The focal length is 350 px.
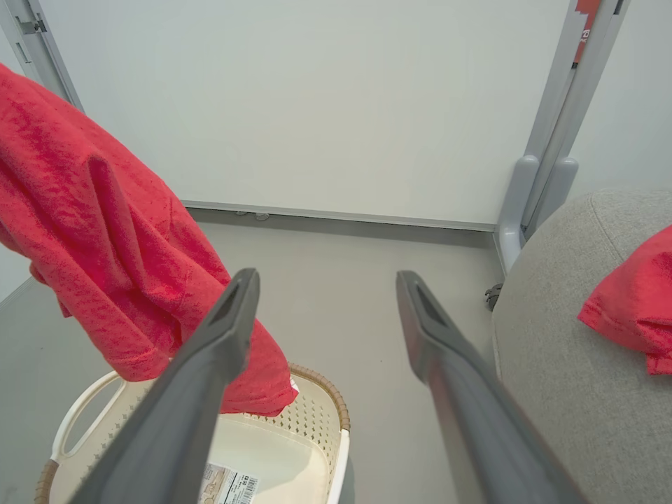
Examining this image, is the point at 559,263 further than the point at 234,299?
Yes

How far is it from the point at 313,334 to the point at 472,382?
0.580 metres

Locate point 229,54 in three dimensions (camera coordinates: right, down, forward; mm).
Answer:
(-200, -373, 631)

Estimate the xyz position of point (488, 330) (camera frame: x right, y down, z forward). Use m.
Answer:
(0.274, 0.143, 0.634)

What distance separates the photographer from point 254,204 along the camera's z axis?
2.753ft

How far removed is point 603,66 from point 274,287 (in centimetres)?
69.3

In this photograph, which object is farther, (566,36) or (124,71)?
(124,71)

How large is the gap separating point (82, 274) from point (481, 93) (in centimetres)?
64.9

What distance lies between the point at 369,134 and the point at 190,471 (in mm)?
687

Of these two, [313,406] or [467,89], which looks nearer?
[313,406]

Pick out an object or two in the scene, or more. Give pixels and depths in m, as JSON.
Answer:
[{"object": "basket", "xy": [315, 421], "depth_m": 0.442}]

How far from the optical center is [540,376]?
324 millimetres

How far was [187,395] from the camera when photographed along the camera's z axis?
6.7 cm

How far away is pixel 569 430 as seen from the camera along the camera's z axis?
264mm

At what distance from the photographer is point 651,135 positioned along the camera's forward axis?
1.956ft

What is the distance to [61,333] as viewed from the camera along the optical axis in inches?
25.62

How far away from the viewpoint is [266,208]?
0.841 metres

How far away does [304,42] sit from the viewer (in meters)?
0.599
